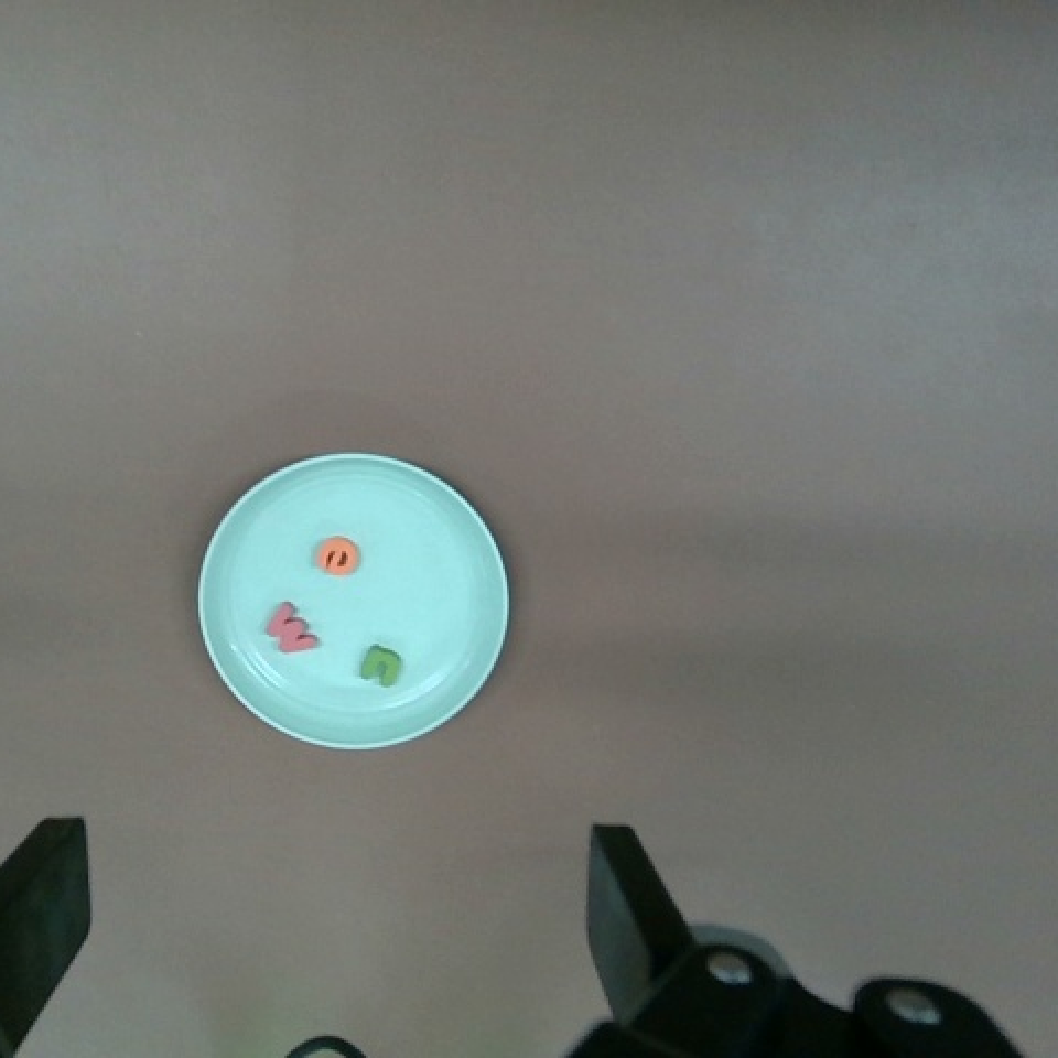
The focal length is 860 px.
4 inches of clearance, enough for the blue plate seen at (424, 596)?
No
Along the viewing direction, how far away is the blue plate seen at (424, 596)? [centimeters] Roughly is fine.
I'd estimate 56 centimeters.
